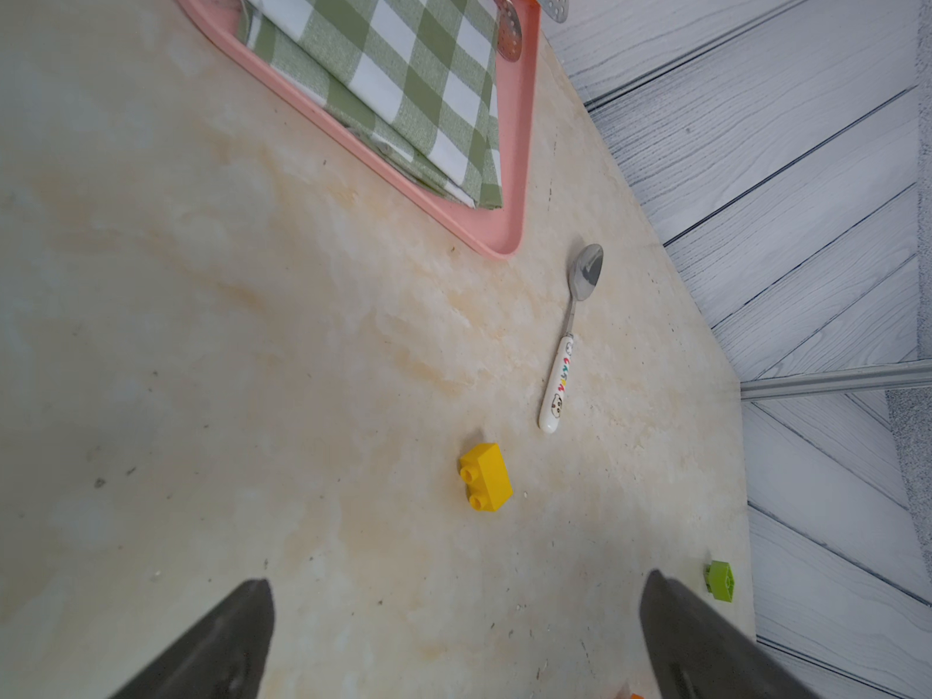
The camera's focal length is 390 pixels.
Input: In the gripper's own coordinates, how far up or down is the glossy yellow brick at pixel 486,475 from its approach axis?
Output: 0.06 m down
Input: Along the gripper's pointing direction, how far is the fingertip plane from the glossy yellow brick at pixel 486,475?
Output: approximately 0.11 m
